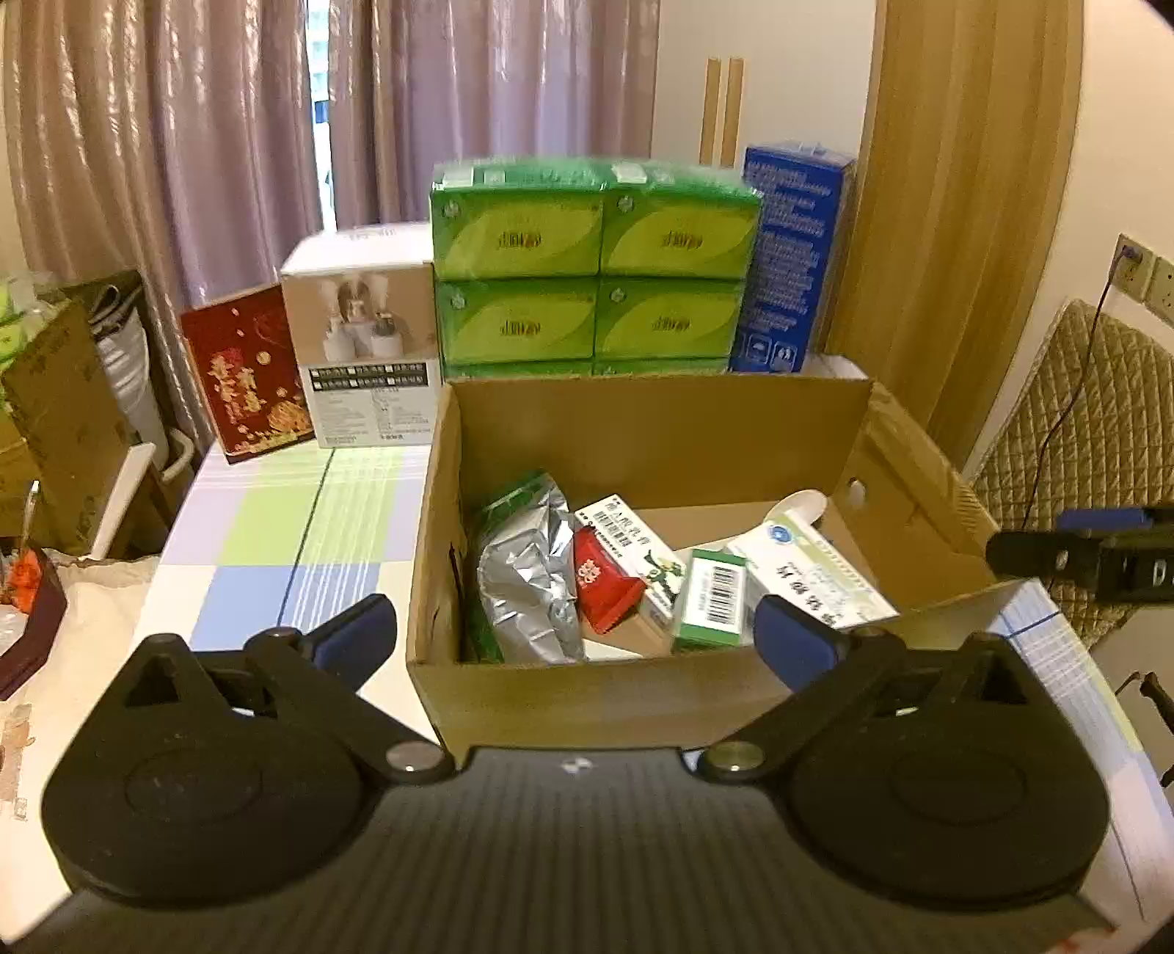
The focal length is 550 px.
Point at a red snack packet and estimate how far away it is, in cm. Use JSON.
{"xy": [609, 594], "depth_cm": 36.6}
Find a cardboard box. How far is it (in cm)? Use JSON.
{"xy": [356, 289], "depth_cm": 40.5}
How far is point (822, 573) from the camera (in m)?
0.33
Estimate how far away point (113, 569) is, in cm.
66.5
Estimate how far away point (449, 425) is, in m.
0.34
